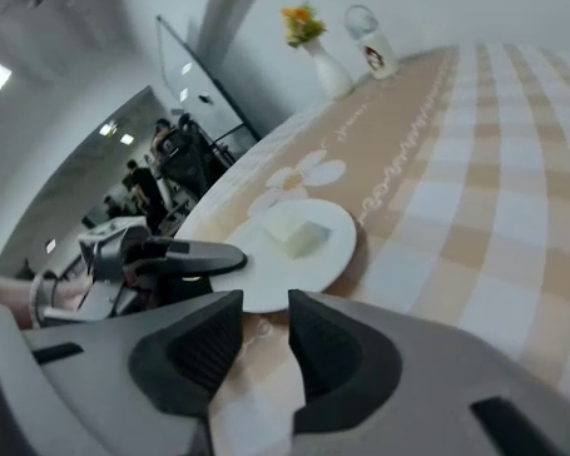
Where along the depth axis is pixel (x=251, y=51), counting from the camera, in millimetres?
The camera is 826 millimetres from pixel (x=251, y=51).

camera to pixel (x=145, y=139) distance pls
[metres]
2.76 metres.

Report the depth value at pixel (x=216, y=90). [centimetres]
Roughly 93 centimetres.

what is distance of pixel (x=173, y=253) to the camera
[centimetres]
Its depth is about 16 centimetres.

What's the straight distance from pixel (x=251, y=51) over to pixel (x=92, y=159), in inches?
I get 146 inches.

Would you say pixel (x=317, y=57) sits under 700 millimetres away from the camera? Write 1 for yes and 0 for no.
1

